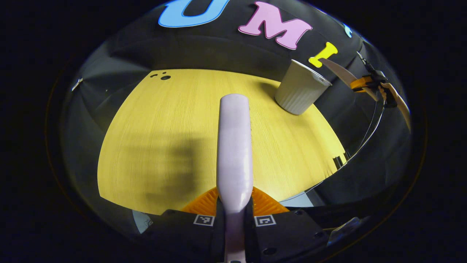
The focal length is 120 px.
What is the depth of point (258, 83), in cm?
58.0
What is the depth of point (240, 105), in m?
0.136
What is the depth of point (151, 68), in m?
0.452
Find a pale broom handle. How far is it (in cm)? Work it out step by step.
Pixel: (234, 145)
Endpoints: (216, 178), (253, 178)
Span in pixels = 253 - 216 = 37 px
Actual span: about 3.5 cm
Distance from the camera = focal length * actual span / span in pixels = 120 * 3.5 / 37 = 11.4 cm
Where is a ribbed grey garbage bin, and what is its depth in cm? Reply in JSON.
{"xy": [301, 89], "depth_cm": 34.1}
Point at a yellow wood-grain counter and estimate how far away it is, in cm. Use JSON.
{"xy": [153, 138], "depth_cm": 26.0}
